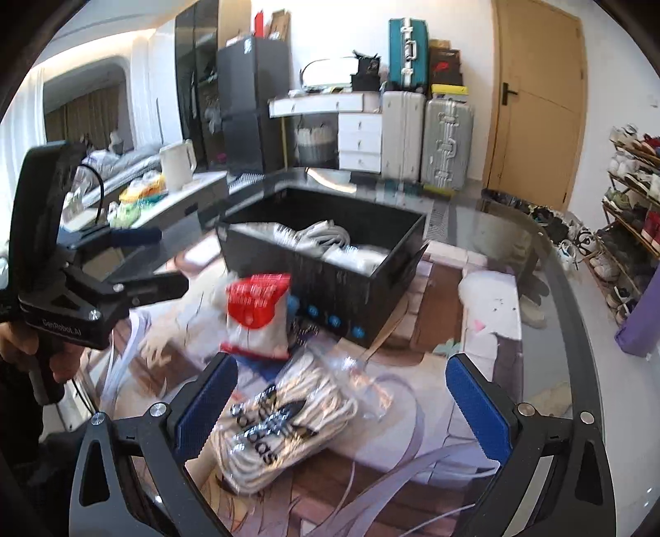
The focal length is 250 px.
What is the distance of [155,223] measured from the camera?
747mm

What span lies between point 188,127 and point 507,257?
326.2cm

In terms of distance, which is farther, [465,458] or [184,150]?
[184,150]

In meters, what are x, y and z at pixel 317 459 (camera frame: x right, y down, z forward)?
(-0.016, 0.110, 0.133)

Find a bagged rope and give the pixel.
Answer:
(280, 421)

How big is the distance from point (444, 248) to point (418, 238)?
116 millimetres

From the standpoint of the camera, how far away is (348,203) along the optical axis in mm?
267

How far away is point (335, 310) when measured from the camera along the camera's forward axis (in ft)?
0.631

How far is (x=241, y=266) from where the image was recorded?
23.7 centimetres

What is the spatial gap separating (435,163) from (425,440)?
1844 millimetres

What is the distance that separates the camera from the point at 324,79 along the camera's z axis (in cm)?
173.2

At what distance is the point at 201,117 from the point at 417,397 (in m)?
3.147

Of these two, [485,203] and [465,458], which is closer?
[465,458]

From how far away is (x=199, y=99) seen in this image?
187.8 cm

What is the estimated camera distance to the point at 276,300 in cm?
18.0

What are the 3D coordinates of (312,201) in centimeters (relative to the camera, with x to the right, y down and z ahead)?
(-3.6, -10.1, 29.0)

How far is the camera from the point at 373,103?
1512 mm

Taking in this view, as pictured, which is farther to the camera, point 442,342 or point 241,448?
point 442,342
